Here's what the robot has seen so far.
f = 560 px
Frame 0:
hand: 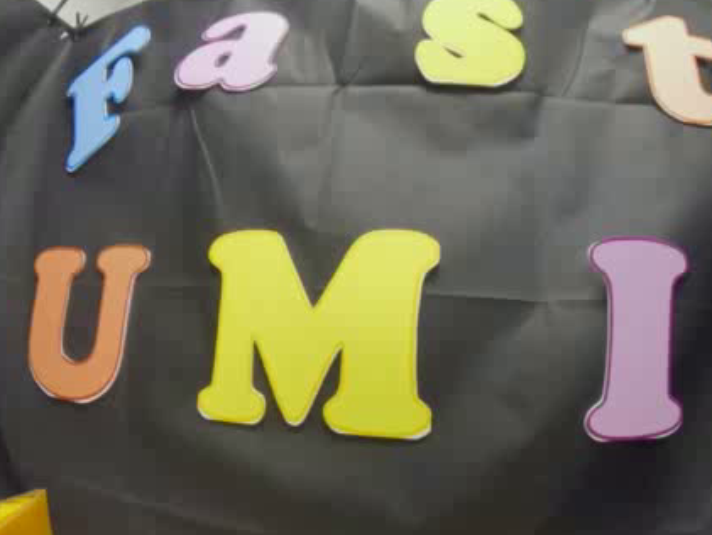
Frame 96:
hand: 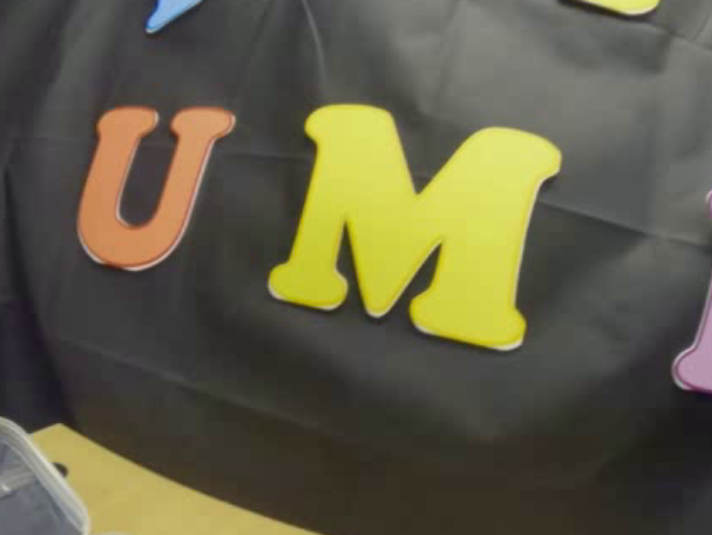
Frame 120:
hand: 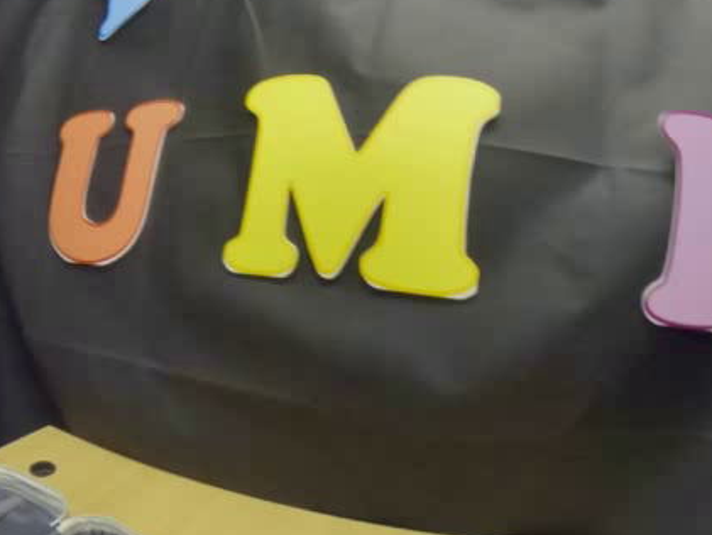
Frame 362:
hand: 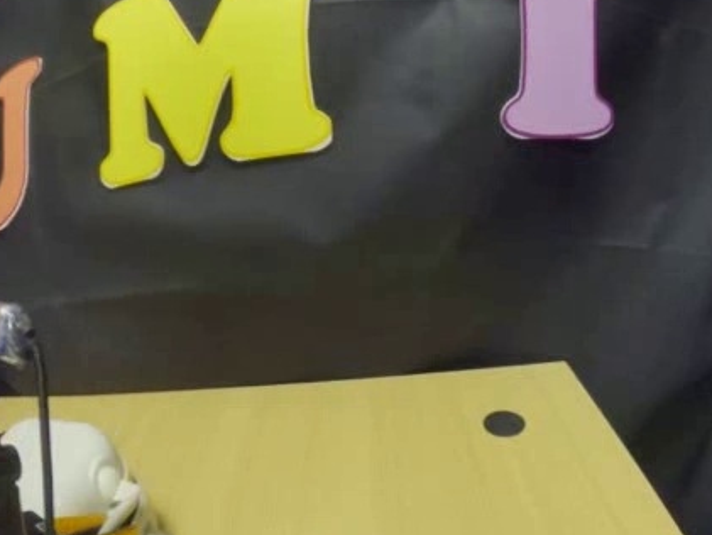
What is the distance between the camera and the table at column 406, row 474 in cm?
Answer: 57.5
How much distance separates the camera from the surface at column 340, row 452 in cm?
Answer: 62.5
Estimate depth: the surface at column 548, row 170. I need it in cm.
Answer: 67.9
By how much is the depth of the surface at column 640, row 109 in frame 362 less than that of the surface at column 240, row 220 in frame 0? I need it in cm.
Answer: 18.9
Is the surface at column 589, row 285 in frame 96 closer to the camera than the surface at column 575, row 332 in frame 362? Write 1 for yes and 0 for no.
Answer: 1
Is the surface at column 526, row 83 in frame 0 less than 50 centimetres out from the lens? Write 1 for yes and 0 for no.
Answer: 0
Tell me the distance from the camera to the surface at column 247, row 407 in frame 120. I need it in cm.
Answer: 73.0
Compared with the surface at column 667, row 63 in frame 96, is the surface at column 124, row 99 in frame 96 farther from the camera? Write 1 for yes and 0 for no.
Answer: 1
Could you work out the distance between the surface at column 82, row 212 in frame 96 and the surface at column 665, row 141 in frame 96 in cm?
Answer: 97.1
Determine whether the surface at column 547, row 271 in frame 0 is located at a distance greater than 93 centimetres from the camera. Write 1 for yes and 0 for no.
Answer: 0
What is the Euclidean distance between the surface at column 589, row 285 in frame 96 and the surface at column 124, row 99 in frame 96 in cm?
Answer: 87.8
